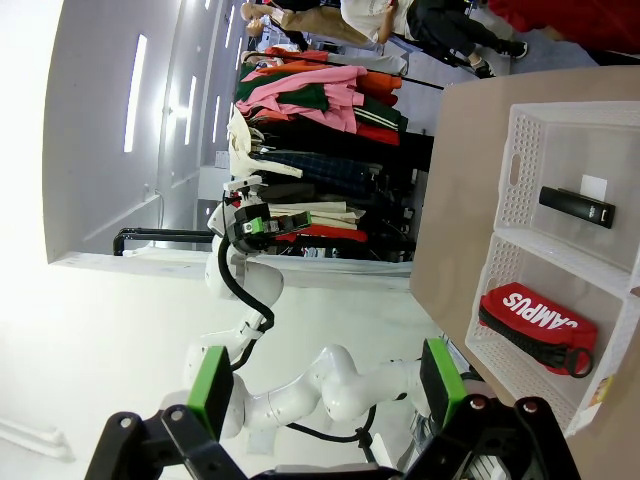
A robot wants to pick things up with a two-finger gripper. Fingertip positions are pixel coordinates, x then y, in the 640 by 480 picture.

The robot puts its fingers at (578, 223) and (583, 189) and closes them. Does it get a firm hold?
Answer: Yes

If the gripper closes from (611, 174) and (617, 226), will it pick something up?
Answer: No

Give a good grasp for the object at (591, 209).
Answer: [[576, 223], [585, 188]]

